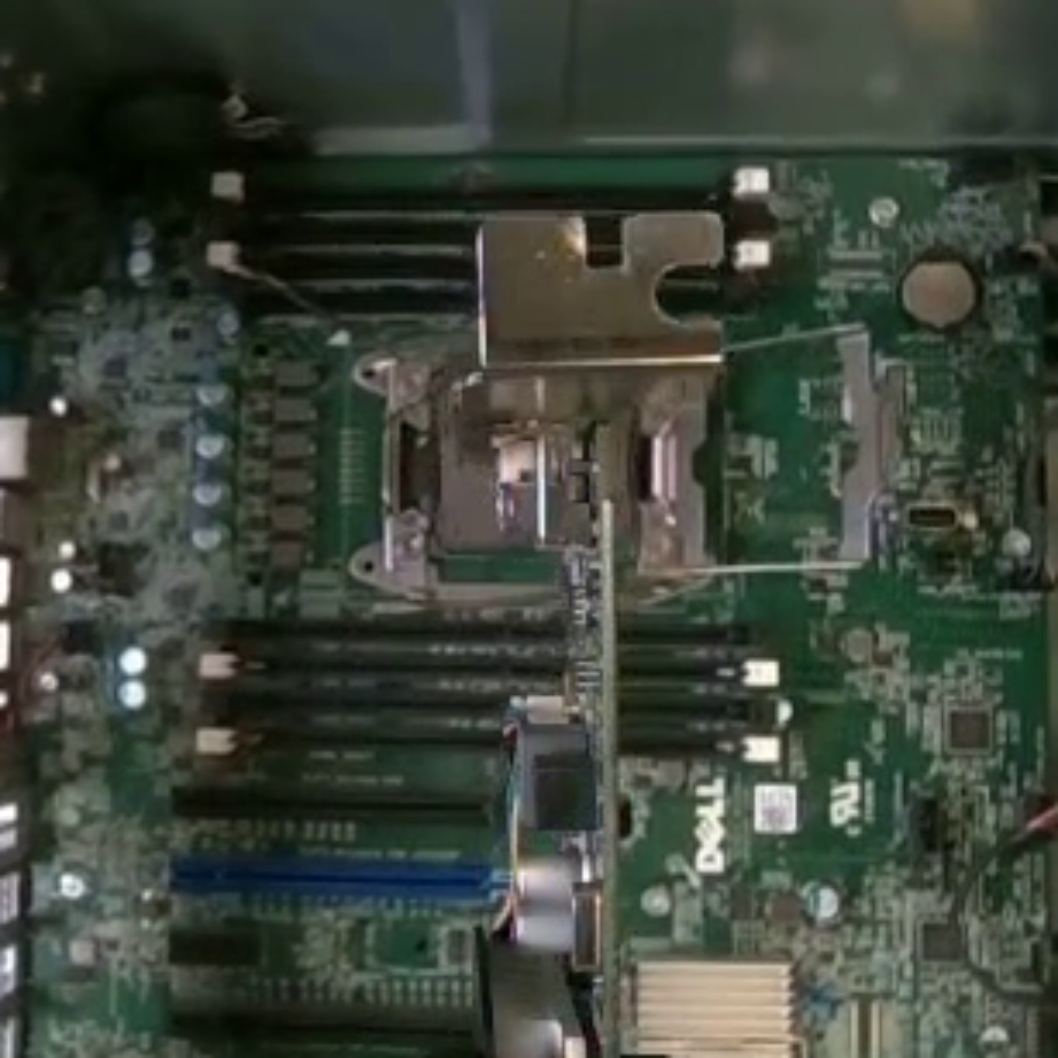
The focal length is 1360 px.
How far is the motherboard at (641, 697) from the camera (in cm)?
38.7
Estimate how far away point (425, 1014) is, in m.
0.381
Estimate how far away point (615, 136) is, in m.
0.385
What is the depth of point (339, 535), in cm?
39.2
